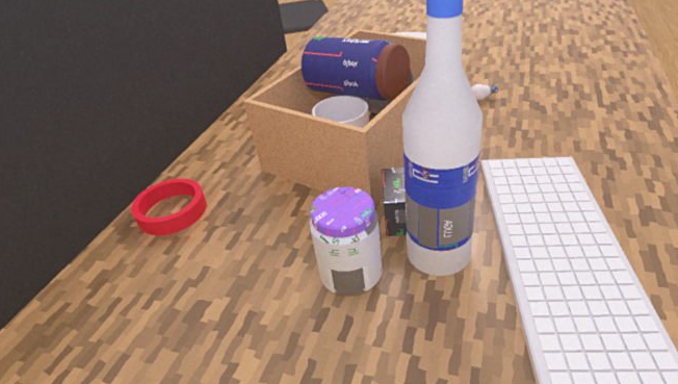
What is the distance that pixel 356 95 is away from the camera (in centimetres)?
67.3

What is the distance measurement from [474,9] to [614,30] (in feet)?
1.15

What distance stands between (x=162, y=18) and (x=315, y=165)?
0.63 meters

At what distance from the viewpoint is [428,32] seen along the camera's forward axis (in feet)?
1.25

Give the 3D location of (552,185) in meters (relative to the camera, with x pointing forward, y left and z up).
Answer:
(0.599, -0.284, 0.008)

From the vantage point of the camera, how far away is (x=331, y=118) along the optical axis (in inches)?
27.81

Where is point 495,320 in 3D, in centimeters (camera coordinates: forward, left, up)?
(47.0, -16.1, -13.1)

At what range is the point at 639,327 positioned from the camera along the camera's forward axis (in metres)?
0.42

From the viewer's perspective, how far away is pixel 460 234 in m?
0.49

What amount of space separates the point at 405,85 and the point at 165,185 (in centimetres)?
37.6

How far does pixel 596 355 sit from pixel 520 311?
3.00 inches

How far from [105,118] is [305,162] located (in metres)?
0.50

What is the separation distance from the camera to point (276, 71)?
3.346 ft

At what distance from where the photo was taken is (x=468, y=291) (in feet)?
1.65

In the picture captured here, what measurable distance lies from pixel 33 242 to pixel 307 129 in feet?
1.78

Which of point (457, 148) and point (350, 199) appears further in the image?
point (350, 199)

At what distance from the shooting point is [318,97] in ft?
2.57

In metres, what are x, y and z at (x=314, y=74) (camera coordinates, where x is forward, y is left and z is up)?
(0.684, 0.036, 0.174)

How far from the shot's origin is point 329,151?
61.1 centimetres
